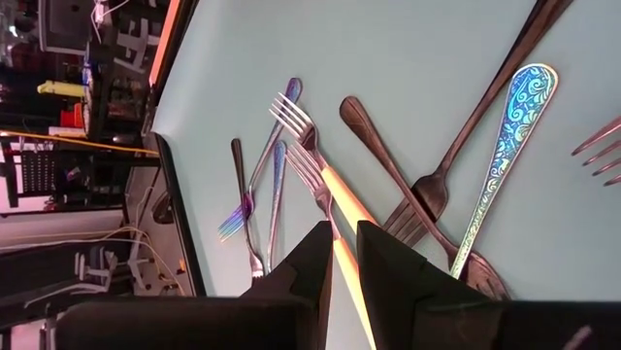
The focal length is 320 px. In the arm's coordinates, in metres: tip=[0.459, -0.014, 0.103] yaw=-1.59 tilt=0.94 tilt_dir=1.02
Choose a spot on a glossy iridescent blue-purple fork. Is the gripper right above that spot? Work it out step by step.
Glossy iridescent blue-purple fork: at (231, 225)
Spot straight below the gripper: (474, 219)
Offset right in the image ≈ -0.289 m
Offset up in the image ≈ -0.019 m
Image right, in the arm's axes = (cos(yaw), sin(yaw)) = (cos(-1.59), sin(-1.59)) = (-0.019, -1.000)
Image up, in the arm's axes = (-sin(yaw), cos(yaw)) = (1.000, -0.019)
Move = offset right × image right + offset up × image up = -0.289 × (-0.019, -1.000) + (-0.019) × (1.000, -0.019) = (-0.014, 0.289) m
Target = tip + move = (0.459, -0.014) + (-0.014, 0.289) = (0.445, 0.275) m
Length of the move = √((-0.014)² + 0.289²) = 0.289 m
Lined up (within 0.02 m)? 0.289 ≥ 0.02, so no
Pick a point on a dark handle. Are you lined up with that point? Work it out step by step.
Dark handle: at (354, 116)
Spot straight below the gripper: (474, 219)
Offset right in the image ≈ -0.084 m
Offset up in the image ≈ 0.076 m
Image right, in the arm's axes = (cos(yaw), sin(yaw)) = (cos(-1.59), sin(-1.59)) = (-0.019, -1.000)
Image up, in the arm's axes = (-sin(yaw), cos(yaw)) = (1.000, -0.019)
Move = offset right × image right + offset up × image up = -0.084 × (-0.019, -1.000) + 0.076 × (1.000, -0.019) = (0.078, 0.083) m
Target = tip + move = (0.459, -0.014) + (0.078, 0.083) = (0.537, 0.069) m
Length of the move = √(0.078² + 0.083²) = 0.114 m
Lined up (within 0.02 m)? 0.114 ≥ 0.02, so no
